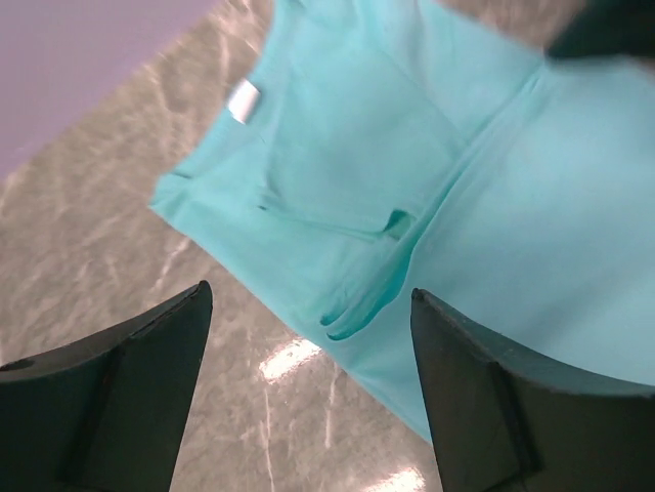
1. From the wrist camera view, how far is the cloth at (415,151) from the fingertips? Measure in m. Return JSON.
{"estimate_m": 0.172}
